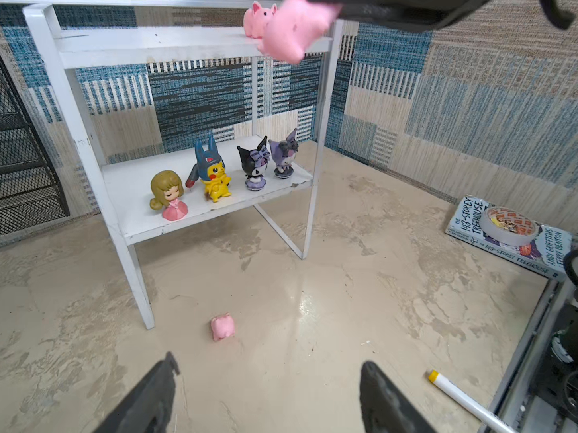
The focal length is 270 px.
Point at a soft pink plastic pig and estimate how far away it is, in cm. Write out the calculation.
Position in the image: (302, 19)
Endpoints: (277, 12), (316, 39)
Size in the image = √((316 - 277)² + (39 - 12)²) = 47 px
Actual size ≈ 2.6 cm
Depth = focal length × actual size / size in the image = 270 × 2.6 / 47 = 14.9 cm
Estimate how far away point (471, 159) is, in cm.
65.7
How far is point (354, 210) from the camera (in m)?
0.646
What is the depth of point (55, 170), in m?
0.561
